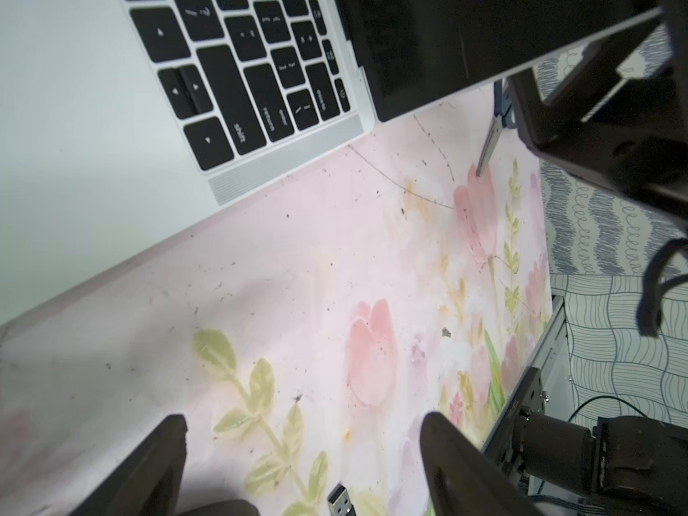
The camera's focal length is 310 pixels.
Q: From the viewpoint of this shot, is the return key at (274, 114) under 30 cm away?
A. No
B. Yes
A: B.
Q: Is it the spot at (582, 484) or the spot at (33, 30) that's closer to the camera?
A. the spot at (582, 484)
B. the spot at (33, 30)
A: B.
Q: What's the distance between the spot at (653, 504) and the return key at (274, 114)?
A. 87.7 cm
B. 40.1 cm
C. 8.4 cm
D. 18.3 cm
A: B.
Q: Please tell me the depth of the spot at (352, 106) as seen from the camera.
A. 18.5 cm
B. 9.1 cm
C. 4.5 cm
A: A.
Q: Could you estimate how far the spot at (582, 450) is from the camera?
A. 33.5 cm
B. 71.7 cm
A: A.
